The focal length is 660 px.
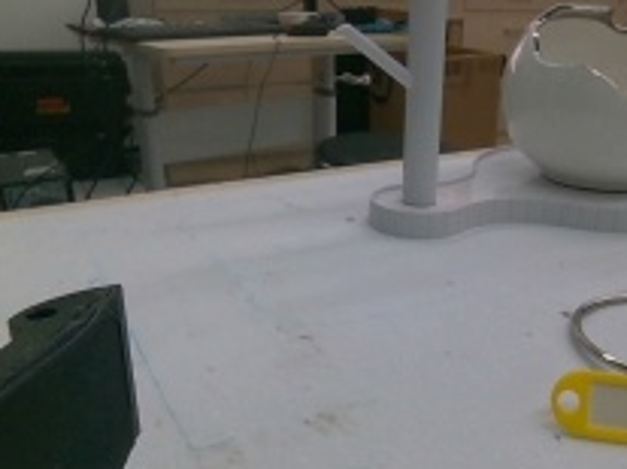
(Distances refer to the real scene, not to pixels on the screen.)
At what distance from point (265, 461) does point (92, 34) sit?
66.64 inches

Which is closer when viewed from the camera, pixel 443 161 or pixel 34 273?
pixel 34 273

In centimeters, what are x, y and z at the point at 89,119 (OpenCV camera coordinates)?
(-81.8, -42.0, 255.9)

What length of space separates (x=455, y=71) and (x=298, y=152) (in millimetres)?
653

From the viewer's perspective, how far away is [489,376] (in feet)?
0.778

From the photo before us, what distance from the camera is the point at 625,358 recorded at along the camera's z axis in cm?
24.6

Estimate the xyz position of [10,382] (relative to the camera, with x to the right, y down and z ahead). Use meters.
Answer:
(-0.029, 0.014, 0.065)

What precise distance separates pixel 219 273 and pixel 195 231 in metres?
0.063

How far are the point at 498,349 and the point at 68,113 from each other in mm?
2535

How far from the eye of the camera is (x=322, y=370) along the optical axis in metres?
0.246

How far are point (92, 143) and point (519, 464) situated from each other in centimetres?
258.1

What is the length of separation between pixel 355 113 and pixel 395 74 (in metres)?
2.065

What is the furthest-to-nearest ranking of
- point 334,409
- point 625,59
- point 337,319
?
point 625,59, point 337,319, point 334,409

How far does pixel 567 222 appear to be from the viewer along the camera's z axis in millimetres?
384

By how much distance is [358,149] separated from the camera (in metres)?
1.415

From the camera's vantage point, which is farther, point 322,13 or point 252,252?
point 322,13

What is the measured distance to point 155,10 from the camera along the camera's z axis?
251.4cm

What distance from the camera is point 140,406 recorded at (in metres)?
0.228

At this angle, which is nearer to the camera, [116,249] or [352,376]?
[352,376]

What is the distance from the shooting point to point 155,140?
207.1 cm

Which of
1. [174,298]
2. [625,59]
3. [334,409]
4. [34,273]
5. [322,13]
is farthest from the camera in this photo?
[322,13]

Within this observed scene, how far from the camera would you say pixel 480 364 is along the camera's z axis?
0.245 meters

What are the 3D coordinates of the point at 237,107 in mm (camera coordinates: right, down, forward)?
(-241, -414, 2231)
